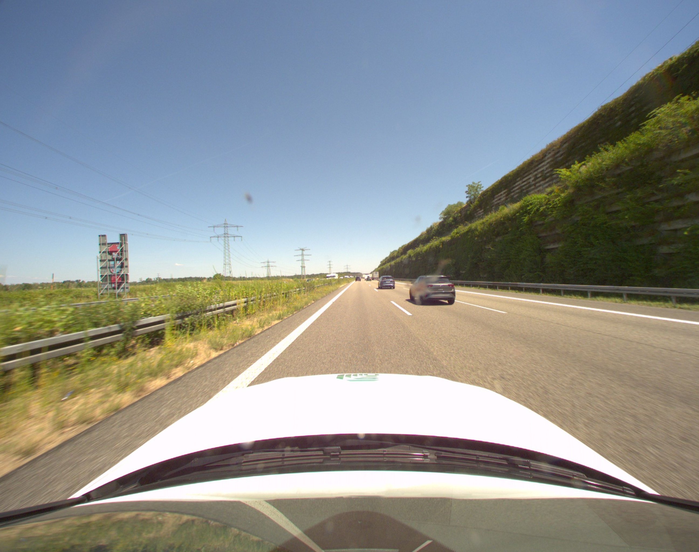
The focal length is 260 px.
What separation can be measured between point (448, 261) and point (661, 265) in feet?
113

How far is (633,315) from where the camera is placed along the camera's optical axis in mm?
8912

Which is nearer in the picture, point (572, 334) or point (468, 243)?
point (572, 334)

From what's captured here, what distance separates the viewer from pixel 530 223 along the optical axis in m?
25.4

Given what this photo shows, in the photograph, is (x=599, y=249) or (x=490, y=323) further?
(x=599, y=249)

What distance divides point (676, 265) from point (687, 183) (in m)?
4.30

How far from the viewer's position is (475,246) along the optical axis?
37532mm

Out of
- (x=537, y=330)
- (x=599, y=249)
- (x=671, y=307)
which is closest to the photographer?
(x=537, y=330)

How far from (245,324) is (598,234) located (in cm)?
2253

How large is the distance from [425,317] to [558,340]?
409 cm

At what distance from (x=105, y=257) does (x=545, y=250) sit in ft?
141

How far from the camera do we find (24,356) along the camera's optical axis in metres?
2.96

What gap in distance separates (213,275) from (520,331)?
10.0 meters

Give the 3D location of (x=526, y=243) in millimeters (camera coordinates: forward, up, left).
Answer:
(25130, 2943, -16555)

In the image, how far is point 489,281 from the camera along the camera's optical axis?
2619 centimetres

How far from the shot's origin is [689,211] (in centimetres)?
1316

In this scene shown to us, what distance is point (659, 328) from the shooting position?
668cm

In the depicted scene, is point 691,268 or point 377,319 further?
point 691,268

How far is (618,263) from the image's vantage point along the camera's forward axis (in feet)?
51.7

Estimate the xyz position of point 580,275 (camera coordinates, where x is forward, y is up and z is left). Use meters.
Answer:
(18.80, -0.06, -16.25)

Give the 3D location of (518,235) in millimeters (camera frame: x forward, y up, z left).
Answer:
(26645, 3865, -16720)

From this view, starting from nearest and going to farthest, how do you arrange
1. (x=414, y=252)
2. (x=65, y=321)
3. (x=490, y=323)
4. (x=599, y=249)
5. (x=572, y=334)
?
(x=65, y=321) < (x=572, y=334) < (x=490, y=323) < (x=599, y=249) < (x=414, y=252)

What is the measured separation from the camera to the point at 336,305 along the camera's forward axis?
14273mm
